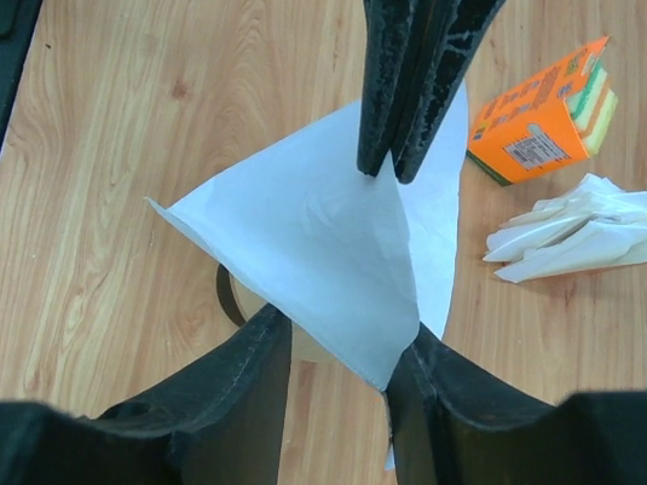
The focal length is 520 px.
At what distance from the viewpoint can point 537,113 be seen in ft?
1.508

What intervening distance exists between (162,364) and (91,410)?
0.060 meters

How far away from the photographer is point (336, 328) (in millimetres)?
119

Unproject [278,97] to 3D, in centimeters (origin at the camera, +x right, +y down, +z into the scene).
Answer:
(-4.1, -13.5, 48.6)

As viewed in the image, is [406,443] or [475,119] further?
[475,119]

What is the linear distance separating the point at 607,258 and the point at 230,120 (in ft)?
1.254

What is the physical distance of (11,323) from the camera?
0.381 m

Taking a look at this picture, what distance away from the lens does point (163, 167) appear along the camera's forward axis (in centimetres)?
43.8

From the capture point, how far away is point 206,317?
0.431 metres

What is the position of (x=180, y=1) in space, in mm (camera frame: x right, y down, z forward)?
(-126, -213, 466)

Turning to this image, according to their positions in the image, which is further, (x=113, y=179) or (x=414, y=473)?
(x=113, y=179)

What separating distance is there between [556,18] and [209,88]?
0.455 meters

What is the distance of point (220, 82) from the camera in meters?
0.468

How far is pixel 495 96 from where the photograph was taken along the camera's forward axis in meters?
0.586

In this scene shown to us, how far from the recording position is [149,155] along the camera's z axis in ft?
1.429

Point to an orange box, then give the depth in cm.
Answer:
(541, 116), 45.6 cm

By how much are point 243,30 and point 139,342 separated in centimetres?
29.2

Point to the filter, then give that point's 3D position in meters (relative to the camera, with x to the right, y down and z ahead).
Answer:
(317, 238), at (-0.001, -0.001, 0.125)

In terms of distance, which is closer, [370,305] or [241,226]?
[370,305]
